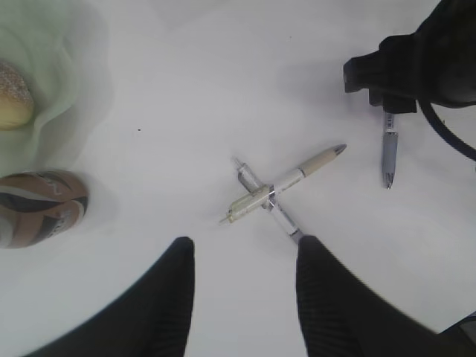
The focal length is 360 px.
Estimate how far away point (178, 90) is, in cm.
35.9
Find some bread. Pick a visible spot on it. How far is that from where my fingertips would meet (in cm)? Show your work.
Where the fingertips would meet: pixel (245, 262), depth ≈ 12.0 cm
Bread: pixel (17, 105), depth ≈ 31.2 cm
Forward = object depth - fingertip depth = 31.2 - 12.0 = 19.2 cm
Right of the fingertips ≈ -18.9 cm
Down from the fingertips ≈ -8.3 cm
Total distance = √(forward² + right² + down²) = √(19.2² + (-18.9)² + (-8.3)²) = 28.2 cm
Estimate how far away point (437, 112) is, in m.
0.37
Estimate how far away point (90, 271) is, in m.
0.36
